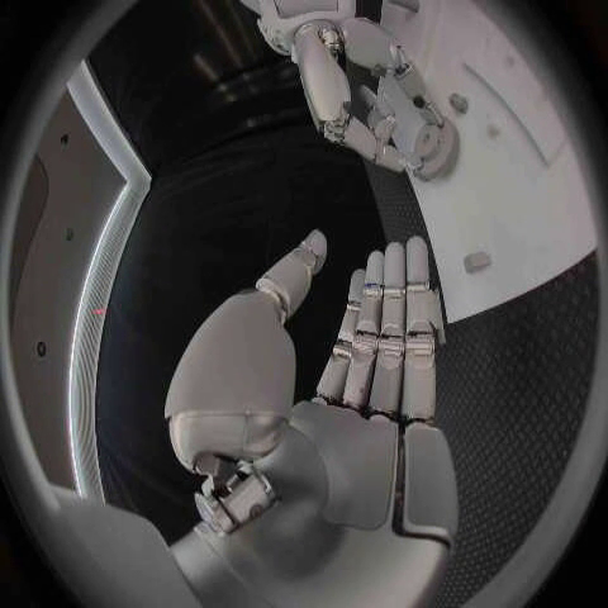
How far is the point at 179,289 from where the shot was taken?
28.78 inches

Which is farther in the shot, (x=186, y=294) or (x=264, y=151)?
(x=264, y=151)

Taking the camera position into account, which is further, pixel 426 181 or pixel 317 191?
pixel 317 191

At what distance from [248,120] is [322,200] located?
884mm

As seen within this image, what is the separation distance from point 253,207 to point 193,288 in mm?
455

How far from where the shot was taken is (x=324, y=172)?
0.88m

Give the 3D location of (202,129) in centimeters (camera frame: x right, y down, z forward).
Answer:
(-82.6, -110.9, 94.5)

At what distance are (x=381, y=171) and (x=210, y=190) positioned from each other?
3.442 ft

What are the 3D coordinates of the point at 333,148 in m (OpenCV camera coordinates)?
(0.176, -0.815, 0.946)

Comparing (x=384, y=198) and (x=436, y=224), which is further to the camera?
(x=384, y=198)

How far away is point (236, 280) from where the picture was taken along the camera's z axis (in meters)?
0.73

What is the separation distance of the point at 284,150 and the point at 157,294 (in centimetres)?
104.4

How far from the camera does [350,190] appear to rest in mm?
821

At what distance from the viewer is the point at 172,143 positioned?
3.077 ft

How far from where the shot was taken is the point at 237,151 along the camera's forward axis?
1.02m

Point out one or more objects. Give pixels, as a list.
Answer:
- gear [437, 148]

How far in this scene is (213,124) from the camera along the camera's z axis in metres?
0.94

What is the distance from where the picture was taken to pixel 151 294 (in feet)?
2.39
